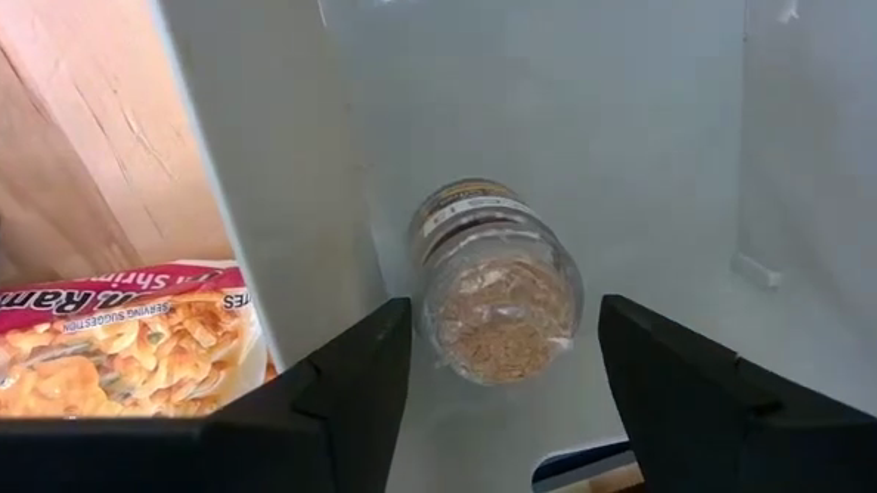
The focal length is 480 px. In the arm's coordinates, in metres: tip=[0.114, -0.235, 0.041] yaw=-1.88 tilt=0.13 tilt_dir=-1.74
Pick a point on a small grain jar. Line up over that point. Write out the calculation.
Small grain jar: pixel (496, 278)
Going straight down, the gripper lands at: (507, 315)
Gap right in the image ≈ -0.005 m
Gap up in the image ≈ 0.016 m
Image right, in the arm's axes = (cos(yaw), sin(yaw)) = (cos(-1.88), sin(-1.88)) = (-0.304, -0.953)
Image up, in the arm's axes = (-sin(yaw), cos(yaw)) = (0.953, -0.304)
Move = gap right × image right + gap up × image up = -0.005 × (-0.304, -0.953) + 0.016 × (0.953, -0.304) = (0.017, 0.000) m
Goal = tip + move = (0.114, -0.235) + (0.017, 0.000) = (0.131, -0.235) m
Distance to move = √(0.017² + 0.000²) = 0.017 m
Lined up before moving (within 0.02 m)? 0.017 < 0.02, so yes
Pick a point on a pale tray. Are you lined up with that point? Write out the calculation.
Pale tray: pixel (651, 139)
Going straight down, the gripper lands at: (507, 315)
Gap right in the image ≈ 0.056 m
Gap up in the image ≈ 0.033 m
Image right, in the arm's axes = (cos(yaw), sin(yaw)) = (cos(-1.88), sin(-1.88)) = (-0.304, -0.953)
Image up, in the arm's axes = (-sin(yaw), cos(yaw)) = (0.953, -0.304)
Move = gap right × image right + gap up × image up = 0.056 × (-0.304, -0.953) + 0.033 × (0.953, -0.304) = (0.014, -0.063) m
Goal = tip + move = (0.114, -0.235) + (0.014, -0.063) = (0.128, -0.298) m
Distance to move = √(0.014² + (-0.063)²) = 0.065 m
Lined up (within 0.02 m)? 0.065 ≥ 0.02, so no
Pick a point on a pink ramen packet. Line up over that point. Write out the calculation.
Pink ramen packet: pixel (121, 347)
Going straight down, the gripper lands at: (507, 315)
Gap right in the image ≈ -0.089 m
Gap up in the image ≈ -0.006 m
Image right, in the arm's axes = (cos(yaw), sin(yaw)) = (cos(-1.88), sin(-1.88)) = (-0.304, -0.953)
Image up, in the arm's axes = (-sin(yaw), cos(yaw)) = (0.953, -0.304)
Move = gap right × image right + gap up × image up = -0.089 × (-0.304, -0.953) + (-0.006) × (0.953, -0.304) = (0.021, 0.087) m
Goal = tip + move = (0.114, -0.235) + (0.021, 0.087) = (0.135, -0.148) m
Distance to move = √(0.021² + 0.087²) = 0.089 m
Lined up before moving (within 0.02 m)? 0.089 ≥ 0.02, so no
